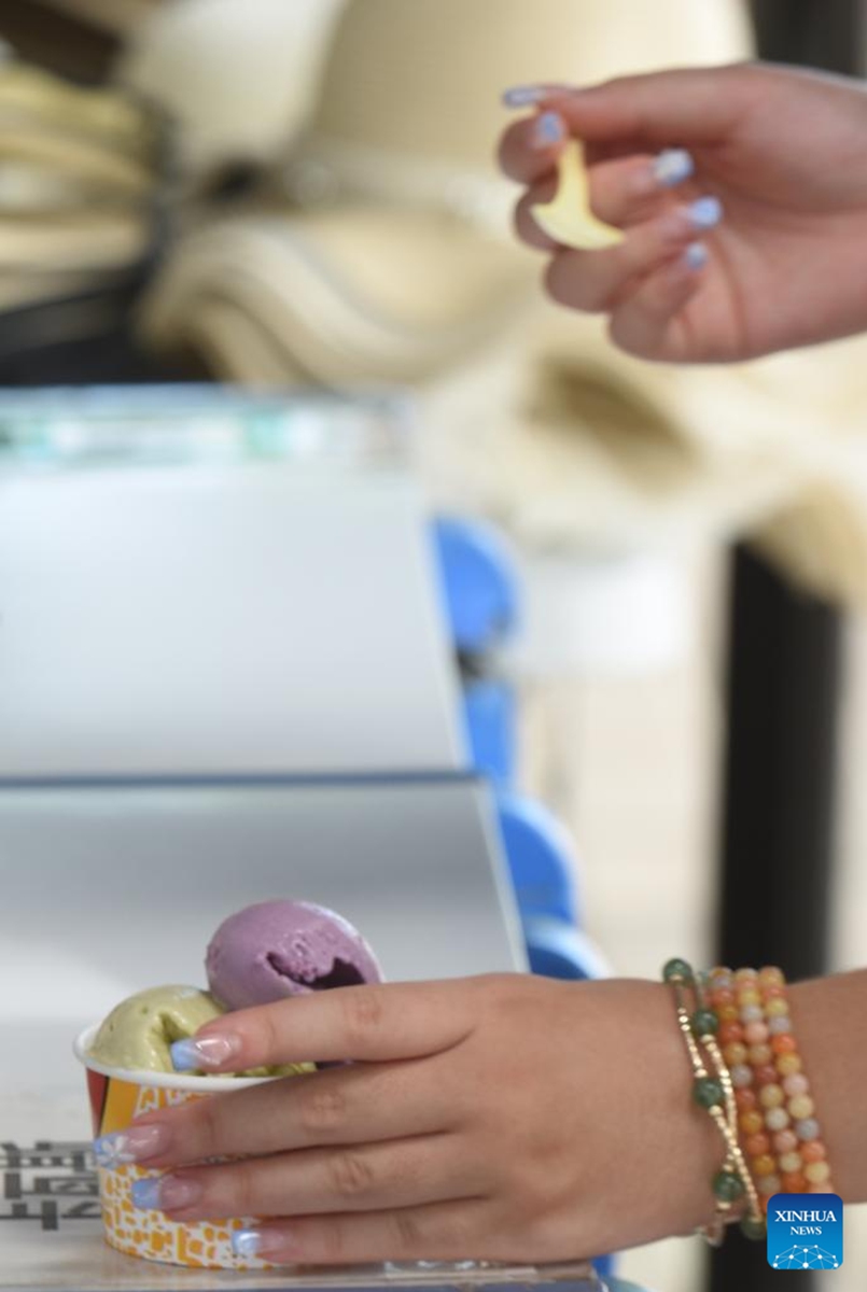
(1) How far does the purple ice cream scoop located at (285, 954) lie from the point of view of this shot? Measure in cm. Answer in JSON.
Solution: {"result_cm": 75.1}
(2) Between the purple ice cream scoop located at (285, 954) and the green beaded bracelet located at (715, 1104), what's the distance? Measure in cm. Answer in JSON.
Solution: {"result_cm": 11.3}
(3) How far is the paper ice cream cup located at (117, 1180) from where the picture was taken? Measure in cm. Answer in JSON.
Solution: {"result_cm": 72.7}
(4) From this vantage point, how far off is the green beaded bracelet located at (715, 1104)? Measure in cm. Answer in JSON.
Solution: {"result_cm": 75.5}
